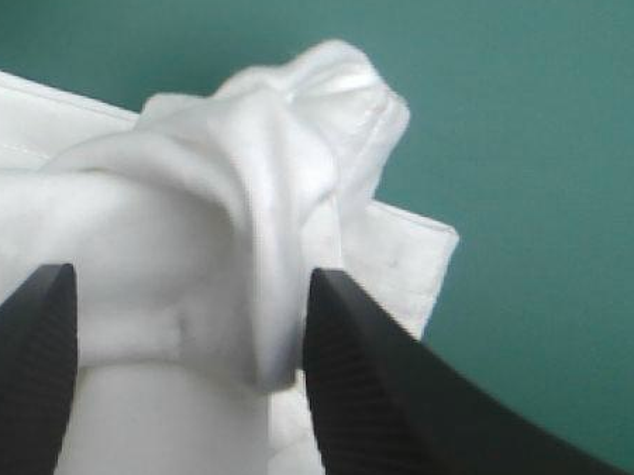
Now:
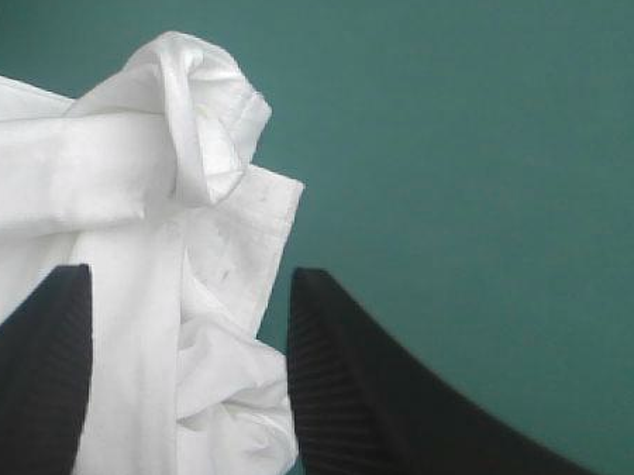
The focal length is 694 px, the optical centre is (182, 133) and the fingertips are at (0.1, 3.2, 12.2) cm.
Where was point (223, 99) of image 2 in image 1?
[342, 121]
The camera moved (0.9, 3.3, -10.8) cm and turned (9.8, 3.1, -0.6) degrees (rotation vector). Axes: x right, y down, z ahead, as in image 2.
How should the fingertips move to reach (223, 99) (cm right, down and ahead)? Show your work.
Same point in image 1: (342, 121)
Lens distortion: small
Without the rotation = (342, 121) rotated by (-9.8, -3.1, 0.6) degrees = (304, 242)
Shift in y = 242 − 99 = 143 px
Pixels from centre = 242 − 133 = 109 px
Depth = (focal length × move down − pixels from centre × move ahead) ÷ shift = (694 × 3.3 − 109 × (-10.8)) ÷ 143 = (2290.2 − (-1177.2)) ÷ 143 = 3467.4 ÷ 143 = 24.2 cm
Right of the camera = (x − centre x) × depth ÷ focal length = (223 − 182) × 24.2 ÷ 694 = 1.4 cm
Down from the camera = (y − centre y) × depth ÷ focal length = (99 − 133) × 24.2 ÷ 694 = -1.2 cm
From the fingertips = (right, down, depth) − fingertips = (1.4, -1.2, 24.2) − (0.1, 3.2, 12.2) = (1.3, -4.4, 12.0) cm
Would the fingertips close on that exact spot? no
